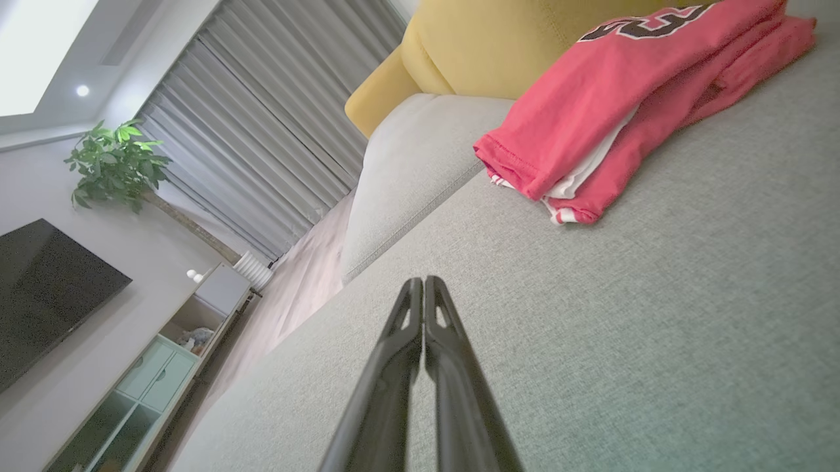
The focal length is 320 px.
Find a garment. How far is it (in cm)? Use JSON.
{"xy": [611, 111], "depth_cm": 21.9}
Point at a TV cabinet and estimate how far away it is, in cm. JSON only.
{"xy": [164, 366], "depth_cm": 197.3}
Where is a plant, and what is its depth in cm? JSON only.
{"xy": [114, 164], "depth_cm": 258.1}
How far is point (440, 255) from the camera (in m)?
0.327
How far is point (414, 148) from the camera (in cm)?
86.5
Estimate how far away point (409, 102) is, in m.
2.076
